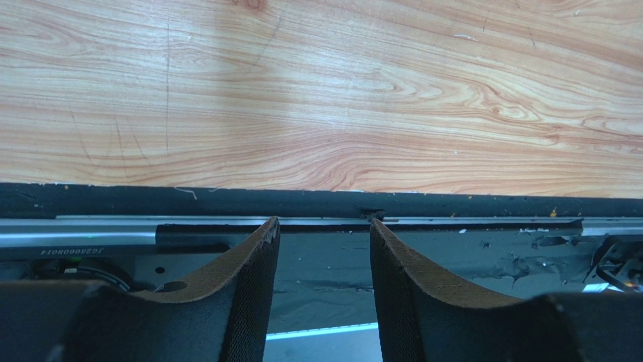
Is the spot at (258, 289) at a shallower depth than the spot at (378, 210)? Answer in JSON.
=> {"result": true}
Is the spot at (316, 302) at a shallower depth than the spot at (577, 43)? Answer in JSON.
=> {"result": false}
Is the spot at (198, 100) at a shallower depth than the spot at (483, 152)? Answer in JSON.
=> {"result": true}
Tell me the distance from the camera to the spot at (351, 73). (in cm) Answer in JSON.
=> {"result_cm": 20.1}
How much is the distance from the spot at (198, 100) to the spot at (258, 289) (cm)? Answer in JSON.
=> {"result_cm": 13.1}
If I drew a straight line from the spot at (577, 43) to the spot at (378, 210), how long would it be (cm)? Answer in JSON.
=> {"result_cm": 18.8}
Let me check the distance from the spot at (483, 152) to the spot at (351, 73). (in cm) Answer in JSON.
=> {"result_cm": 13.2}
